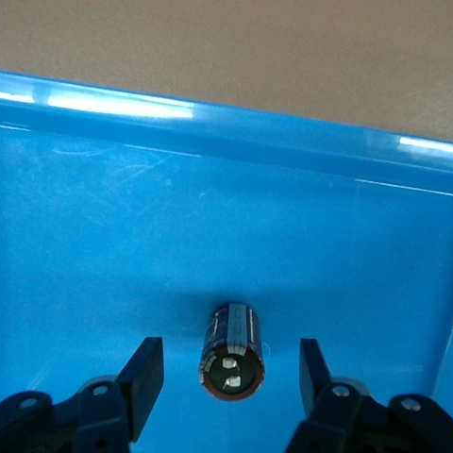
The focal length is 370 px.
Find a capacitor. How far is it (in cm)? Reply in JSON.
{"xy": [231, 351], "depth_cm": 16.3}
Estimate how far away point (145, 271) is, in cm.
20.1
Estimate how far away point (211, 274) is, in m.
0.203
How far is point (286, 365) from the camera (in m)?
0.219
